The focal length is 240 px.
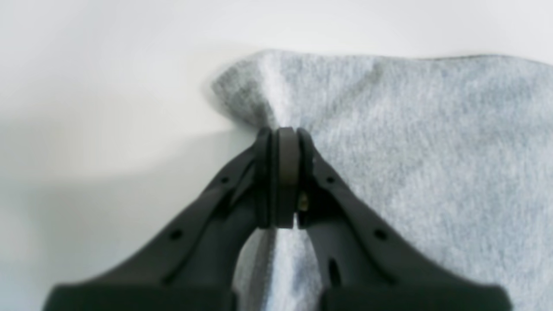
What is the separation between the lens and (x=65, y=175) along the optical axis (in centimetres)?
11.8

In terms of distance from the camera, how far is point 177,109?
0.121m

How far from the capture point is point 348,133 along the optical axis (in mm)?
114

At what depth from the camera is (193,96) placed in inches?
4.80

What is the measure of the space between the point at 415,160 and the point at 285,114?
0.069 m

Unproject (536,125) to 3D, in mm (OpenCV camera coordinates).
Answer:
(141, -18, 127)

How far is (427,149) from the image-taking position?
12.0cm

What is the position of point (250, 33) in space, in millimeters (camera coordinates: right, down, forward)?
(-16, -67, 126)

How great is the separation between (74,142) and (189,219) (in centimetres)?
9.9

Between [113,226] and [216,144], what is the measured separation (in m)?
0.065

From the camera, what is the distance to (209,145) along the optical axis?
0.391 ft

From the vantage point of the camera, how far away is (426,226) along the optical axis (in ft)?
0.394

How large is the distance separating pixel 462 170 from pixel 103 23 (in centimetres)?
21.0

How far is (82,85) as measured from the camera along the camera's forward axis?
122 mm
